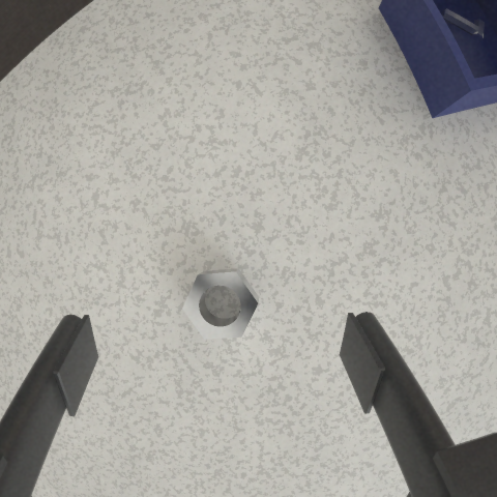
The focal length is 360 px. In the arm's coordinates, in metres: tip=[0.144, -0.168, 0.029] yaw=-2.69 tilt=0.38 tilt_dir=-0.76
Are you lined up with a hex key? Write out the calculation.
Hex key: at (465, 24)
Where the gripper would land: (239, 294)
Error right in the image ≈ 0.169 m
Error up in the image ≈ 0.191 m
Image right, in the arm's axes = (cos(yaw), sin(yaw)) = (cos(-2.69), sin(-2.69)) = (-0.900, -0.436)
Image up, in the arm's axes = (-sin(yaw), cos(yaw)) = (0.436, -0.900)
Move = error right × image right + error up × image up = 0.169 × (-0.900, -0.436) + 0.191 × (0.436, -0.900) = (-0.069, -0.246) m
Goal = tip + move = (0.144, -0.168) + (-0.069, -0.246) = (0.075, -0.414) m
Distance to move = √((-0.069)² + (-0.246)²) = 0.255 m
Lined up (within 0.02 m)? 0.255 ≥ 0.02, so no
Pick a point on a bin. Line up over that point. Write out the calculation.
Bin: at (496, 53)
Where the gripper would land: (239, 294)
Error right in the image ≈ 0.200 m
Error up in the image ≈ 0.175 m
Image right, in the arm's axes = (cos(yaw), sin(yaw)) = (cos(-2.69), sin(-2.69)) = (-0.900, -0.436)
Image up, in the arm's axes = (-sin(yaw), cos(yaw)) = (0.436, -0.900)
Move = error right × image right + error up × image up = 0.200 × (-0.900, -0.436) + 0.175 × (0.436, -0.900) = (-0.104, -0.245) m
Goal = tip + move = (0.144, -0.168) + (-0.104, -0.245) = (0.040, -0.413) m
Distance to move = √((-0.104)² + (-0.245)²) = 0.266 m
Lined up before moving (within 0.02 m)? 0.266 ≥ 0.02, so no
